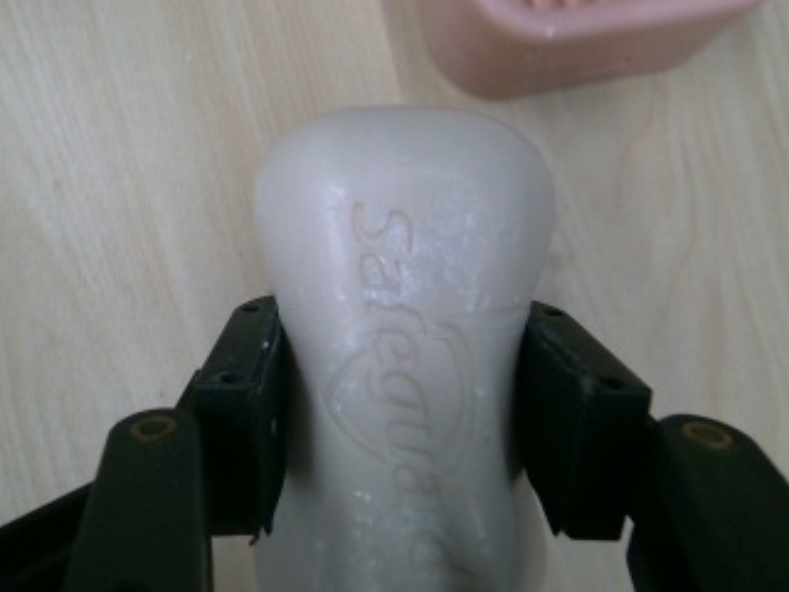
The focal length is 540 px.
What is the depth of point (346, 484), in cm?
6.9
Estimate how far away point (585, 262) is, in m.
0.156
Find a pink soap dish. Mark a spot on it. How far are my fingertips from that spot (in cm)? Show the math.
Where the fingertips would meet: pixel (384, 326), depth ≈ 11.2 cm
Pink soap dish: pixel (514, 48), depth ≈ 12.6 cm
Ahead = object depth - fingertip depth = 12.6 - 11.2 = 1.4 cm
Right of the fingertips ≈ 3.2 cm
Down from the fingertips ≈ -6.5 cm
Distance = √(ahead² + right² + down²) = √(1.4² + 3.2² + (-6.5)²) = 7.4 cm
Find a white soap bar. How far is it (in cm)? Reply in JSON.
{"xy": [405, 191], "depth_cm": 6.7}
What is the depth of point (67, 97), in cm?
14.9
